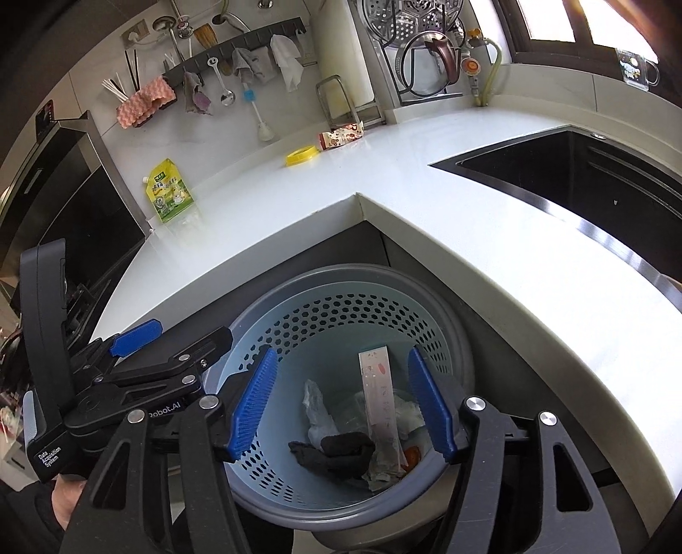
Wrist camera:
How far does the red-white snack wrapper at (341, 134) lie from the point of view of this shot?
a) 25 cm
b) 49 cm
b)
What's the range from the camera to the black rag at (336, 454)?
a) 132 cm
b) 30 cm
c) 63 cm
b)
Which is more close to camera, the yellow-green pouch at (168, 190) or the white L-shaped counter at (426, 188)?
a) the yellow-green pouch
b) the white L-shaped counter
b)
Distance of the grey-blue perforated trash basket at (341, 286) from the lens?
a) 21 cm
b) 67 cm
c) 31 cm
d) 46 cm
c)
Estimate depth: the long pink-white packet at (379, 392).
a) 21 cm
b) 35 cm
b)
